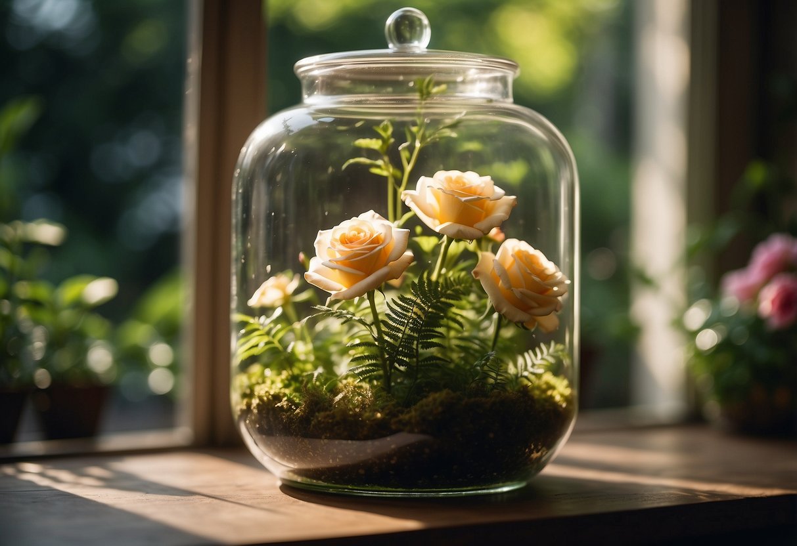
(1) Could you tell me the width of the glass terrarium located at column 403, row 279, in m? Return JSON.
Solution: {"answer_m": 0.22}
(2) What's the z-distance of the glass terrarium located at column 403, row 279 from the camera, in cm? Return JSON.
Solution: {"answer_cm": 85}
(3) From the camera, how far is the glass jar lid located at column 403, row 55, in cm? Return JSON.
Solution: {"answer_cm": 85}
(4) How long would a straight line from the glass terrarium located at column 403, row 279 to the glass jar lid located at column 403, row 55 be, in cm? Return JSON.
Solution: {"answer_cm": 15}
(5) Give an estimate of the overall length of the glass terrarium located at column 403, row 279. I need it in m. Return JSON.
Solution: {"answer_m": 0.32}
